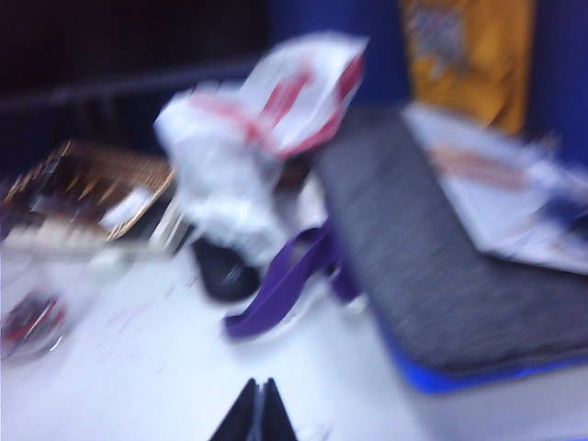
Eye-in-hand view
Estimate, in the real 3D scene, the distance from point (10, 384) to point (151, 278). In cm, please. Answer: 16.5 cm
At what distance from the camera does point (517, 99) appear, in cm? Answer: 58.8 cm
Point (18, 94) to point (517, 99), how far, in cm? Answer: 70.0 cm
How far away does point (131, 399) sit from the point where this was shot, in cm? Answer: 35.2 cm
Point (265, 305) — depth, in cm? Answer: 37.6 cm
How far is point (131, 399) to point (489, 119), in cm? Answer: 56.8 cm
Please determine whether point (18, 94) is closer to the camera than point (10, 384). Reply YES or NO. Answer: NO
